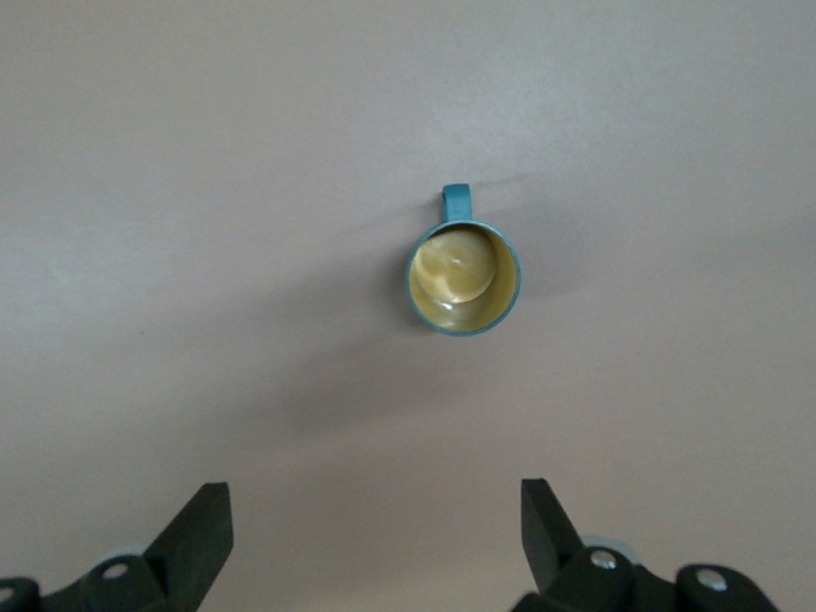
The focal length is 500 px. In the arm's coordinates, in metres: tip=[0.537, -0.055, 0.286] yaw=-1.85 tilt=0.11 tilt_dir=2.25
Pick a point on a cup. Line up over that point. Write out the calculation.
Cup: pixel (463, 281)
Where the gripper would land: (415, 309)
Offset right in the image ≈ 0.044 m
Offset up in the image ≈ 0.026 m
Image right, in the arm's axes = (cos(yaw), sin(yaw)) = (cos(-1.85), sin(-1.85)) = (-0.276, -0.961)
Image up, in the arm's axes = (-sin(yaw), cos(yaw)) = (0.961, -0.276)
Move = offset right * image right + offset up * image up = 0.044 * (-0.276, -0.961) + 0.026 * (0.961, -0.276) = (0.013, -0.049) m
Goal = tip + move = (0.537, -0.055) + (0.013, -0.049) = (0.550, -0.104) m
Distance to move = sqrt(0.013^2 + (-0.049)^2) = 0.051 m
Lined up already (within 0.02 m)? 0.051 >= 0.02, so no
